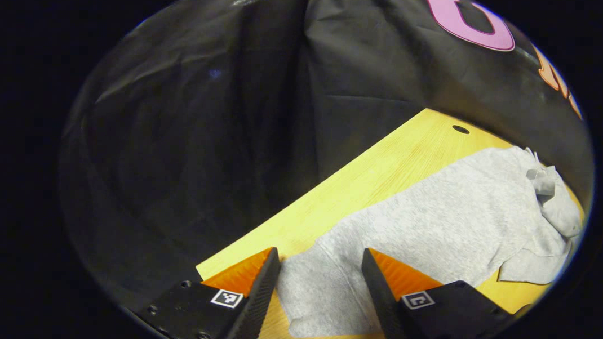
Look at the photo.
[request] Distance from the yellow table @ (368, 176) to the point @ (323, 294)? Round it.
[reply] 17cm
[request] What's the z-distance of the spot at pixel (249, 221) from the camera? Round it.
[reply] 51cm
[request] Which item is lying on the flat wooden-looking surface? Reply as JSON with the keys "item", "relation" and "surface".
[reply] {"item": "grey cloth", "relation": "on", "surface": "yellow board"}
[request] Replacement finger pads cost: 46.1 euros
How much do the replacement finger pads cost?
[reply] The replacement finger pads cost 46.1 euros.
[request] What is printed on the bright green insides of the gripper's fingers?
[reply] The insides are orange, not green.
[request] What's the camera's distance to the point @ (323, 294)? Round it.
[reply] 10cm
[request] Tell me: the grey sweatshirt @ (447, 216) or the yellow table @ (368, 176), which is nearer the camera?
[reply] the grey sweatshirt
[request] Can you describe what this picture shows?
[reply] A two-fingered gripper is positioned over a crumpled grey cloth on a yellow wooden-looking surface, with dark material bearing pink and orange markings behind it.
